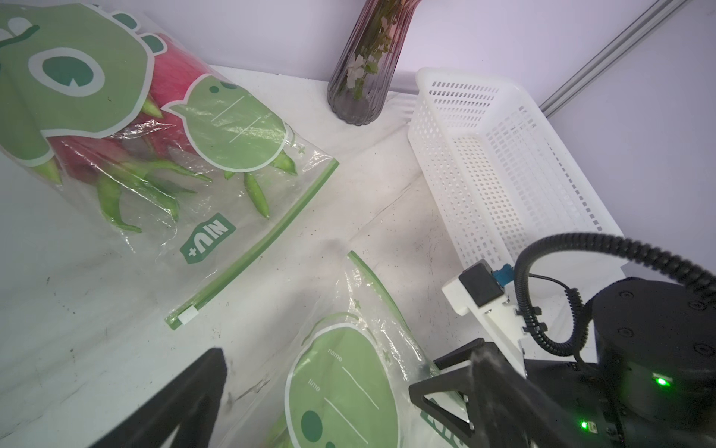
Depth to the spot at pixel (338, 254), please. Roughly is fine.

13 in

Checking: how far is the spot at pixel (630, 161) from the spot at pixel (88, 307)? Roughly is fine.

37 in

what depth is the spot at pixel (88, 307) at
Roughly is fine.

9 in

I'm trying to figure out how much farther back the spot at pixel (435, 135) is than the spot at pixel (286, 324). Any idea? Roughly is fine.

4 in

